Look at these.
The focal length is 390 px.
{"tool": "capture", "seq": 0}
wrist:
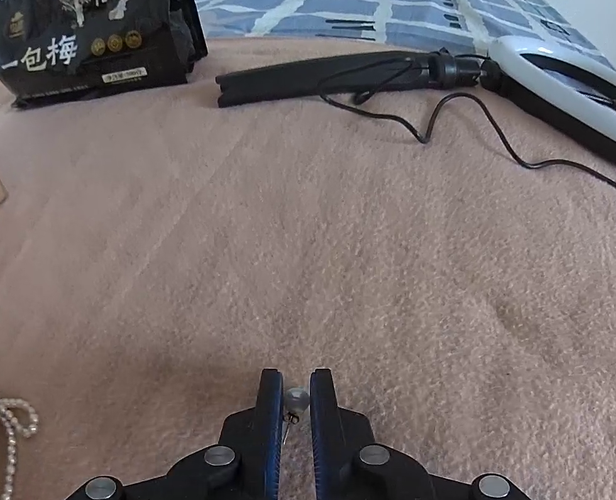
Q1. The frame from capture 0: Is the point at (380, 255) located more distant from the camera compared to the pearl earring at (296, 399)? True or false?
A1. true

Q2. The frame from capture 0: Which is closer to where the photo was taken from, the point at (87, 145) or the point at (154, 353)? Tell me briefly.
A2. The point at (154, 353), I think.

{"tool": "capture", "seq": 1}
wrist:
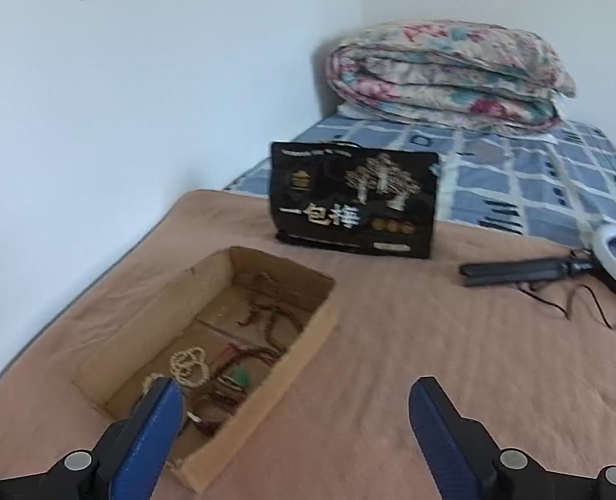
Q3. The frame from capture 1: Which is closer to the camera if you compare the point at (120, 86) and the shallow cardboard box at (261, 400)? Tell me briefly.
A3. The shallow cardboard box at (261, 400), it seems.

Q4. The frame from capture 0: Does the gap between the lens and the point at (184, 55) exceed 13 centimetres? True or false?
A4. true

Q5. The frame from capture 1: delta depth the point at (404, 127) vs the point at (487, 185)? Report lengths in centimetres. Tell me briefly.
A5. Roughly 34 centimetres farther from the camera.

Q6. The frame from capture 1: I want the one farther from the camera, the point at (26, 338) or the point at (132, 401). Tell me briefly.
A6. Looks like the point at (26, 338).

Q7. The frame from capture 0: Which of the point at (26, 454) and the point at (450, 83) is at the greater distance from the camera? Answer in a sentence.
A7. The farther one is the point at (450, 83).

